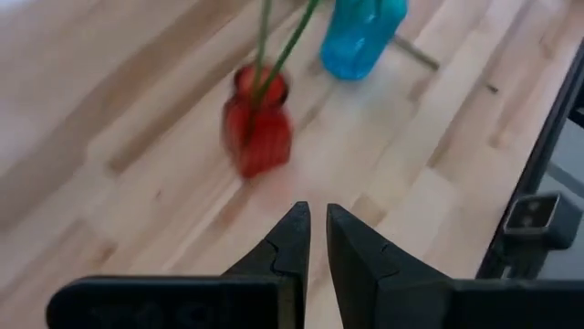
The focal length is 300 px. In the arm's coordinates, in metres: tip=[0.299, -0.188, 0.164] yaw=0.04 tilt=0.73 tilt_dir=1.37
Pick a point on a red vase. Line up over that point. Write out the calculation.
Red vase: pixel (256, 149)
Where the gripper would land: (267, 252)
Offset right in the image ≈ -0.018 m
Offset up in the image ≈ 0.073 m
Image right, in the arm's axes = (cos(yaw), sin(yaw)) = (cos(0.04), sin(0.04)) = (0.999, 0.040)
Image up, in the arm's axes = (-sin(yaw), cos(yaw)) = (-0.040, 0.999)
Move = offset right × image right + offset up × image up = -0.018 × (0.999, 0.040) + 0.073 × (-0.040, 0.999) = (-0.021, 0.072) m
Target = tip + move = (0.299, -0.188) + (-0.021, 0.072) = (0.278, -0.116) m
Length of the move = √((-0.021)² + 0.072²) = 0.075 m
Lined up to begin with (within 0.02 m)? 0.075 ≥ 0.02, so no
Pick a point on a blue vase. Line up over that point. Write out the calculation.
Blue vase: pixel (366, 21)
Where the gripper would land: (267, 252)
Offset right in the image ≈ 0.072 m
Offset up in the image ≈ 0.193 m
Image right, in the arm's axes = (cos(yaw), sin(yaw)) = (cos(0.04), sin(0.04)) = (0.999, 0.040)
Image up, in the arm's axes = (-sin(yaw), cos(yaw)) = (-0.040, 0.999)
Move = offset right × image right + offset up × image up = 0.072 × (0.999, 0.040) + 0.193 × (-0.040, 0.999) = (0.064, 0.196) m
Target = tip + move = (0.299, -0.188) + (0.064, 0.196) = (0.363, 0.008) m
Length of the move = √(0.064² + 0.196²) = 0.206 m
Lined up to begin with (within 0.02 m)? 0.206 ≥ 0.02, so no
